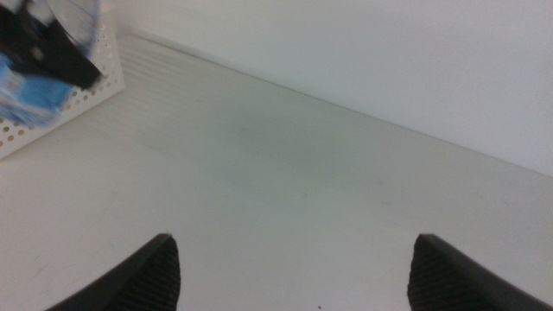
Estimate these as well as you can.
How should the TCP move, along its own three axes, to reach the held bottle at pixel column 31, row 82, in centimetres?
20.9 left, then 1.5 up, then 22.2 forward

